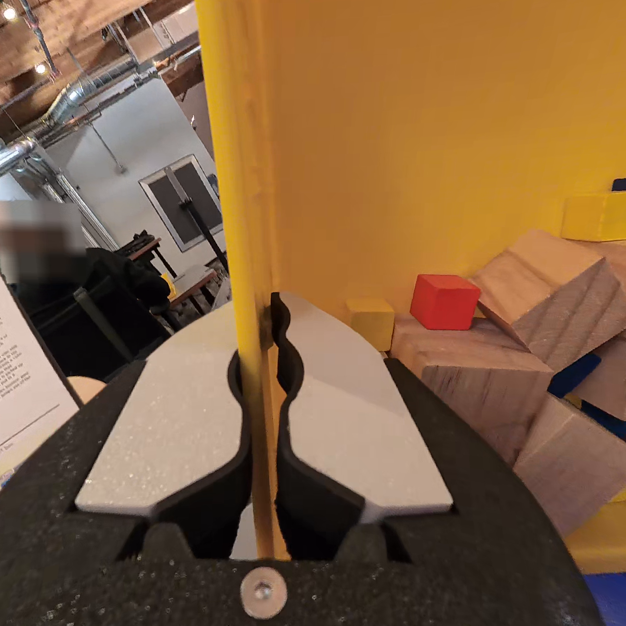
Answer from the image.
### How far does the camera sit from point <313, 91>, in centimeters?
~16.5 centimeters

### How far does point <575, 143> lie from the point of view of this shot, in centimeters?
~18.6 centimeters

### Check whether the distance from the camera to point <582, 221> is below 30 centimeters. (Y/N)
Y

